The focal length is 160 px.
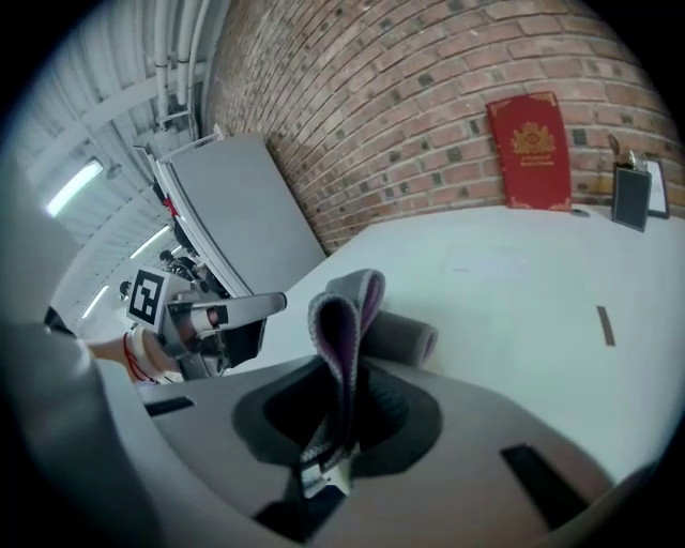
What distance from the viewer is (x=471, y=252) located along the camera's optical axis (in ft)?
0.885

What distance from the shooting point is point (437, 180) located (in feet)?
1.424

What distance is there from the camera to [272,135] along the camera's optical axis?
716 millimetres

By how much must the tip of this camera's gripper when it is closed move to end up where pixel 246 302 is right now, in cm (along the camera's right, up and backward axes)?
(-9.8, 2.3, -4.8)

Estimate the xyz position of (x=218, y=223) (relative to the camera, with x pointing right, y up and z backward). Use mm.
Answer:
(-579, 235, -608)

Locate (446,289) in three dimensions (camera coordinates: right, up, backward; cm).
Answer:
(16.4, -2.5, -23.6)

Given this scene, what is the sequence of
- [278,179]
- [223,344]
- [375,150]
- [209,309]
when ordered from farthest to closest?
[278,179], [375,150], [223,344], [209,309]

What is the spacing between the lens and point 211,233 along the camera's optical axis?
1.931 ft

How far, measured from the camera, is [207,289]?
7.24 inches

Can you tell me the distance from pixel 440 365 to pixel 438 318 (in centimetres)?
6.9

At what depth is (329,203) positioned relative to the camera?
0.819 meters

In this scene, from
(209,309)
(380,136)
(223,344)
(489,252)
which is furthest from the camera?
(380,136)

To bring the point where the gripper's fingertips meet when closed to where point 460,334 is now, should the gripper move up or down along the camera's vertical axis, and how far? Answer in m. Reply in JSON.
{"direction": "down", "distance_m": 0.022}

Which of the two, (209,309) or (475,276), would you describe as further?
(475,276)

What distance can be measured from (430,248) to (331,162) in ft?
1.941

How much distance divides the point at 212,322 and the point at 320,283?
0.333 m

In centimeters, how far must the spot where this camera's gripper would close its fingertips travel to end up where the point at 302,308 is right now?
30.9

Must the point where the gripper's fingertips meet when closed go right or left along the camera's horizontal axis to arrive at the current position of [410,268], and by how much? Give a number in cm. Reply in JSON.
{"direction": "right", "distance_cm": 14.5}

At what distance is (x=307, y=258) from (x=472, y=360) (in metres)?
0.906

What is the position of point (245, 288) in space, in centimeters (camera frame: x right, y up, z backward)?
(-48.3, -6.8, -70.5)

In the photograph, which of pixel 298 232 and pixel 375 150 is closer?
pixel 375 150

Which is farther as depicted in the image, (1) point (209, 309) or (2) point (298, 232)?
(2) point (298, 232)

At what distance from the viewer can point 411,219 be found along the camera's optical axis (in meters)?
0.548

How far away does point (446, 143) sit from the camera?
1.130 feet

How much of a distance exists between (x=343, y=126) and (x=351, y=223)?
0.439 metres

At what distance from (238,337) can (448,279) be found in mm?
337

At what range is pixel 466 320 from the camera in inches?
7.06
